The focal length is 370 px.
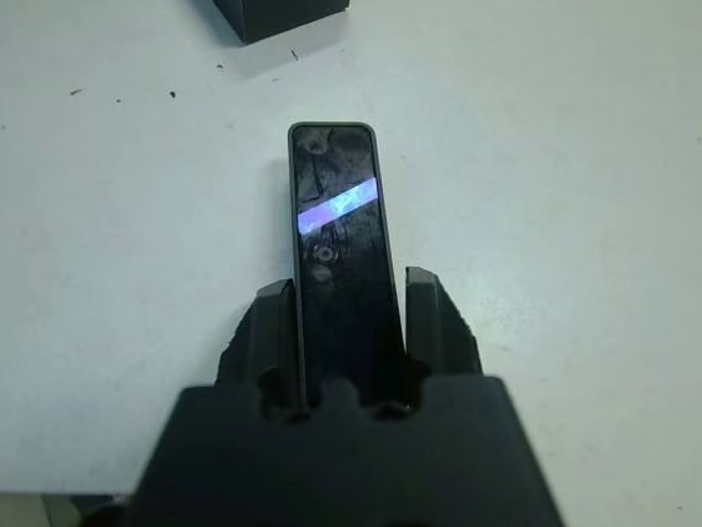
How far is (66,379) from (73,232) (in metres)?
0.048

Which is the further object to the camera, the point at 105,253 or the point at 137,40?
the point at 137,40

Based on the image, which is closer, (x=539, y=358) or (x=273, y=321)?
(x=273, y=321)

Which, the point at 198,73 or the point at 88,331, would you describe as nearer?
the point at 88,331

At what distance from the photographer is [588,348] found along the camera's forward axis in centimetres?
13.3

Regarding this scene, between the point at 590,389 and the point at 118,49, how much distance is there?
217 mm

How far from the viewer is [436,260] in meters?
0.137

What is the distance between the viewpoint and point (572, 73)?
0.178 m

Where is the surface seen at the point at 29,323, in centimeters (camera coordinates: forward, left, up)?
(11.1, 9.9, -1.8)

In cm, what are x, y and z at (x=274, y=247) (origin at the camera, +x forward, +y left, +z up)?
(13.1, 2.7, 0.6)

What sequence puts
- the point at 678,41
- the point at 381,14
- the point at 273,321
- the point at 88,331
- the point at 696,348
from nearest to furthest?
the point at 273,321, the point at 88,331, the point at 696,348, the point at 381,14, the point at 678,41

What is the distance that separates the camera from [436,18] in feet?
0.585

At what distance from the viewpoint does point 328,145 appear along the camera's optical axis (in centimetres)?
12.0

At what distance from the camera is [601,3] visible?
20.0cm

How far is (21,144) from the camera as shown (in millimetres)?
131

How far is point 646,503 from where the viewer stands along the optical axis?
0.117 m

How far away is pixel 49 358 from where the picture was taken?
0.109 meters

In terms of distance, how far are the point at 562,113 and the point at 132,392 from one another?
0.199 m

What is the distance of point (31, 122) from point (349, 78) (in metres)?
0.118

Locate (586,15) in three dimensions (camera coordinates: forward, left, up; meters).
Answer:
(0.194, -0.117, 0.123)

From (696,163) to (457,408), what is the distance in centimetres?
19.4

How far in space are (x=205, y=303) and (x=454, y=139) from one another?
0.378 feet

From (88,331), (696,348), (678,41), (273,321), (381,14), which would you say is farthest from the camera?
(678,41)
